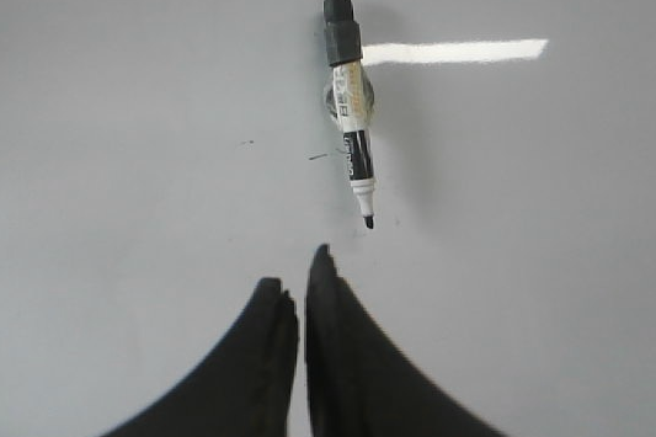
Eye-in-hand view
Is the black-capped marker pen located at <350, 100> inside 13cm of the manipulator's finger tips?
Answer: Nope.
